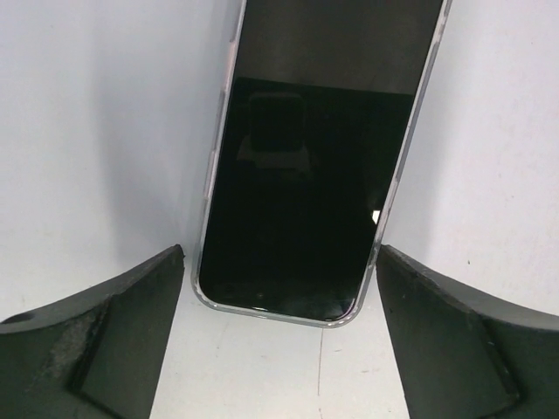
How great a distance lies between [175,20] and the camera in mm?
131

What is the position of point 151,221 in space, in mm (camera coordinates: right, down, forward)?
(-59, 4, 152)

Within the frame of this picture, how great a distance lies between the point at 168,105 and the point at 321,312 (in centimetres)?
11.2

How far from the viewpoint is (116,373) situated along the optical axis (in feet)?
0.298

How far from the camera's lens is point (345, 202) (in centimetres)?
14.2

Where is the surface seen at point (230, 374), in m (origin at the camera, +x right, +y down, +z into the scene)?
(-0.027, 0.084, 0.175)

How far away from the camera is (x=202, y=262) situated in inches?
5.89

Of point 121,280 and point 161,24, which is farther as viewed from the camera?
point 161,24

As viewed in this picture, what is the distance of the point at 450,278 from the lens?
102mm

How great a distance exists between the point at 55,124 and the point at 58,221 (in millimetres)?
43

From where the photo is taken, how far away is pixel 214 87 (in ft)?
0.453

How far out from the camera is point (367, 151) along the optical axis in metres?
0.137

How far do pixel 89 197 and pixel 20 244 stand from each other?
4.1 centimetres

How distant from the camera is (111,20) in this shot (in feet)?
0.429

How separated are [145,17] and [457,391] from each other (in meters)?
0.159

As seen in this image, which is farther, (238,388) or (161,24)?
(238,388)

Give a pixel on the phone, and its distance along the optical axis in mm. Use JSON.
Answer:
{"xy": [306, 183], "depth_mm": 140}

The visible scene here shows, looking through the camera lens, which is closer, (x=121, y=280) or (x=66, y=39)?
(x=121, y=280)
